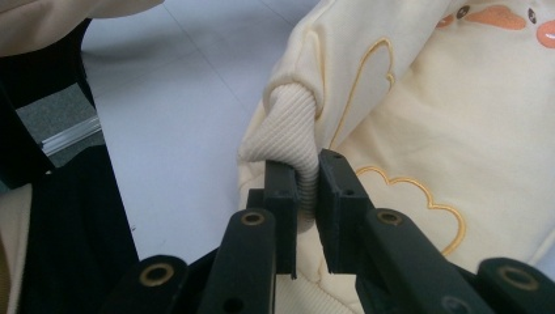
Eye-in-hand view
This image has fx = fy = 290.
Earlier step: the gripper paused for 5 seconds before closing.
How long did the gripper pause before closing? 5 seconds.
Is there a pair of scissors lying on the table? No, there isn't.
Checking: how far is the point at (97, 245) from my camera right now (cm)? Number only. 25.5
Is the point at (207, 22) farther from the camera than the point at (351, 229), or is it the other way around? point at (207, 22)
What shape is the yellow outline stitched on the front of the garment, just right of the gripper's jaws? A cloud-like, scalloped shape.
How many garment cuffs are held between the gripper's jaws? One cuff is held between the jaws.
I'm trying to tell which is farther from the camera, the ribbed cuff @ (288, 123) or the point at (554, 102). point at (554, 102)
